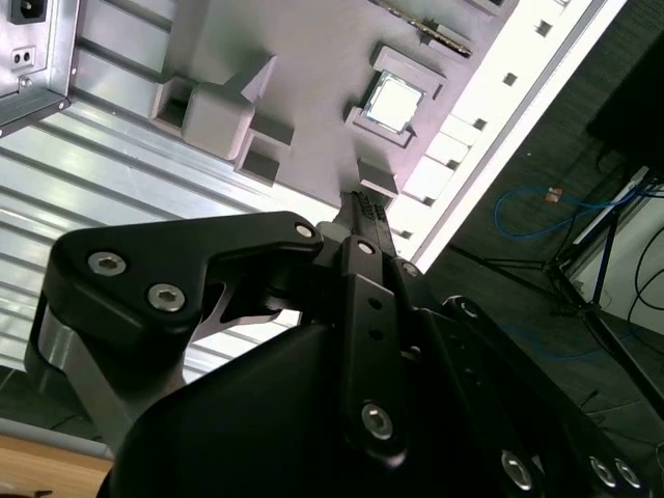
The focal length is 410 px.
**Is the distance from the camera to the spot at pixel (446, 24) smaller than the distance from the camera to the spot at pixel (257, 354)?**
nope

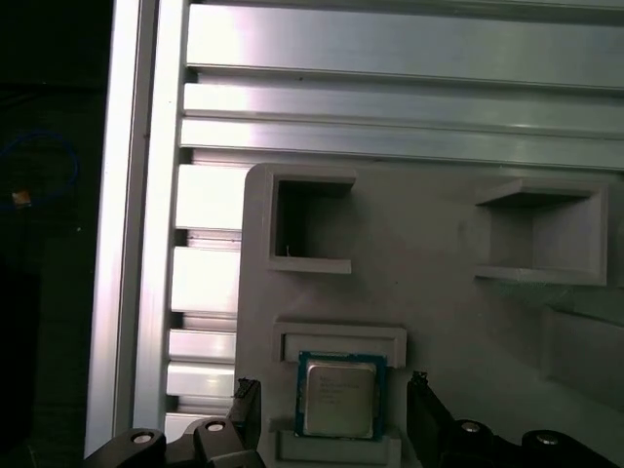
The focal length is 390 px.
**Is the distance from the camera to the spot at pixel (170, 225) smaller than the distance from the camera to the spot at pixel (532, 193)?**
nope

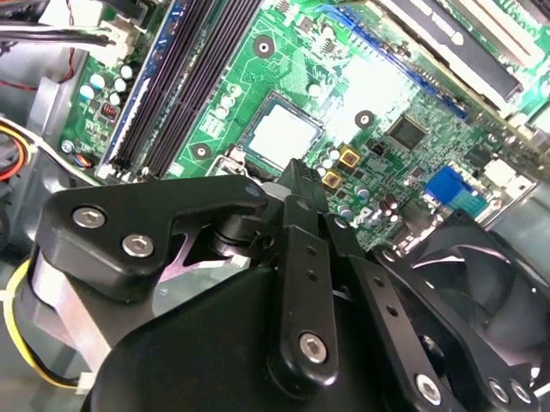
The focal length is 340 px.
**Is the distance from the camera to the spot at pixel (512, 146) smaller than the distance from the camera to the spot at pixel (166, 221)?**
nope

